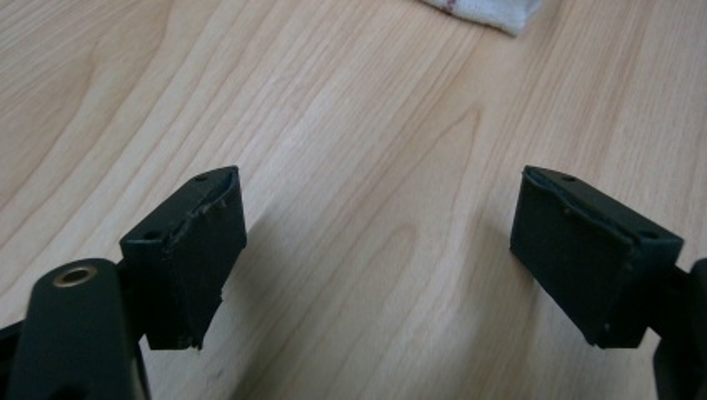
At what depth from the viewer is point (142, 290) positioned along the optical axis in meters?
0.064

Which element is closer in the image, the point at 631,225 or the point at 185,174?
the point at 631,225

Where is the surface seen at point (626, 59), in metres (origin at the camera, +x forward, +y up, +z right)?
(0.132, 0.052, 0.100)

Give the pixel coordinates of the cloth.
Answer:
(484, 14)

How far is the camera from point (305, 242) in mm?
103

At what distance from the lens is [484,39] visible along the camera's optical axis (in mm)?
136

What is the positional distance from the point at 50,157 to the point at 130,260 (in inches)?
3.19

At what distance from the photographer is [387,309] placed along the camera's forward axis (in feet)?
0.313

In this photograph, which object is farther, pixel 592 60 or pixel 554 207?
pixel 592 60

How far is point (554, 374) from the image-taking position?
0.291ft

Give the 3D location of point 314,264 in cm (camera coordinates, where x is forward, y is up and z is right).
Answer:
(10.0, -1.8, -1.1)

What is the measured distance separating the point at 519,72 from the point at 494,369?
9.9 cm

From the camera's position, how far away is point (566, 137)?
11.8 centimetres

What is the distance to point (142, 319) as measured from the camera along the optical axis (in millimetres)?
66

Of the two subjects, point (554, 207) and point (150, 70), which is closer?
point (554, 207)

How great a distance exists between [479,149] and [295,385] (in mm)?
87

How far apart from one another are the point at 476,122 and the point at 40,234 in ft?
0.448

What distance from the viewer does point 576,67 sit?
0.130m
